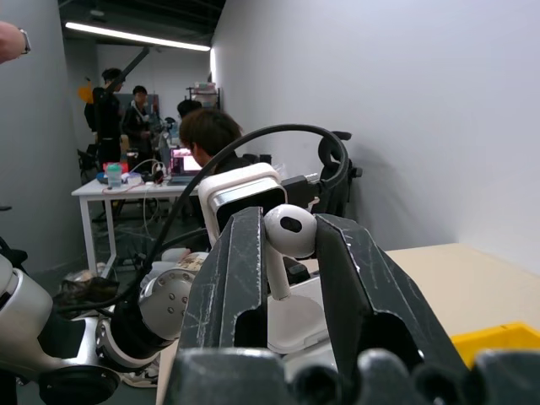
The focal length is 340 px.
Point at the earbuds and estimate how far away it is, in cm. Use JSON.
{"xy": [287, 237], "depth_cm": 9.7}
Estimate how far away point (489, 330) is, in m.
0.385
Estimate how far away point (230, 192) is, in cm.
17.5
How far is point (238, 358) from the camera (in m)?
0.046
